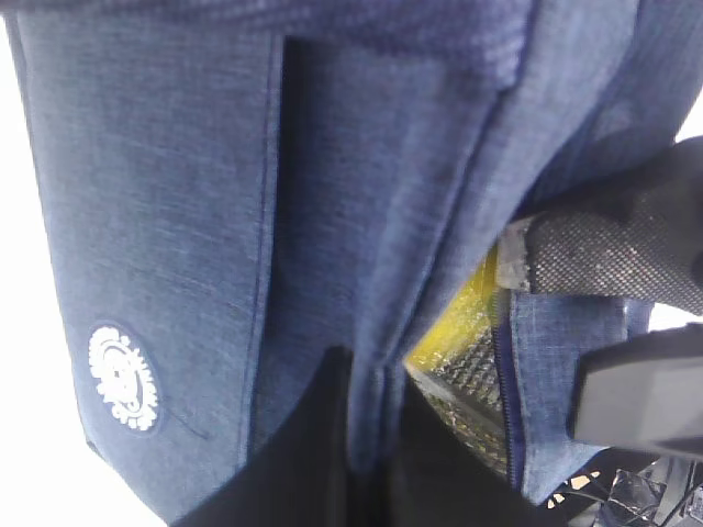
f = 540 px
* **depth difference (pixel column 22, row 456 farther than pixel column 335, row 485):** 203 mm
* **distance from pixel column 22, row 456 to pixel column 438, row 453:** 276 mm
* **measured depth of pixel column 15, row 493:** 277 mm
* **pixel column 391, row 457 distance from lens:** 78 mm
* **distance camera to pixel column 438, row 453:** 78 mm
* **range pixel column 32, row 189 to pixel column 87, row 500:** 174 mm
